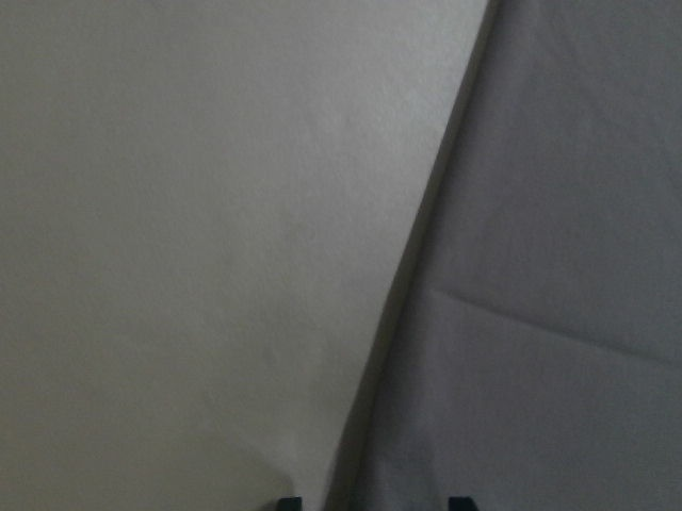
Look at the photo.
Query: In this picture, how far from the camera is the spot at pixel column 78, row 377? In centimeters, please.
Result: about 13.3 cm
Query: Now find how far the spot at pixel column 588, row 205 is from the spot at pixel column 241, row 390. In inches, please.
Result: about 6.8 in
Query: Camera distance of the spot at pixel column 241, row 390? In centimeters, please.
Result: about 15.3 cm
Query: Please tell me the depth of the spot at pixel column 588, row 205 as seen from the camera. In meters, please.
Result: about 0.224 m
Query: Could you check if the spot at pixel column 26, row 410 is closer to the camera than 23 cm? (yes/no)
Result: yes
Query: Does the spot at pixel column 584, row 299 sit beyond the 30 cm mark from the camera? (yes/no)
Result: no
